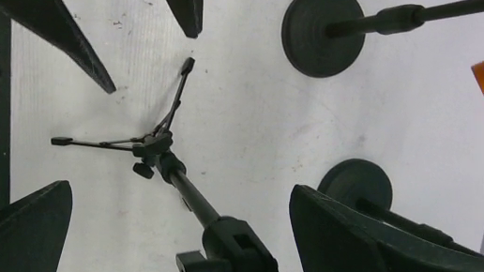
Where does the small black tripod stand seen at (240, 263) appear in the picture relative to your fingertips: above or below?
In the picture, the small black tripod stand seen at (240, 263) is below the fingertips.
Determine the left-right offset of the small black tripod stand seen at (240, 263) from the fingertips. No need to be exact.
0.02 m right, roughly.
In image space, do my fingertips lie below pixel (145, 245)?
No.
